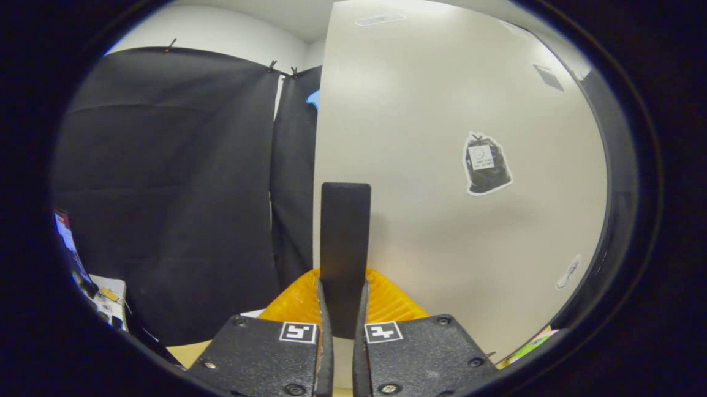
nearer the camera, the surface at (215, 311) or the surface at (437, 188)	surface at (437, 188)
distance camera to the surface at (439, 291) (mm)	155
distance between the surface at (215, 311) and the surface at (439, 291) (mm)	1003
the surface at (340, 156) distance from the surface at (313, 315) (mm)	152
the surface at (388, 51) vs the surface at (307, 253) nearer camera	surface at (388, 51)
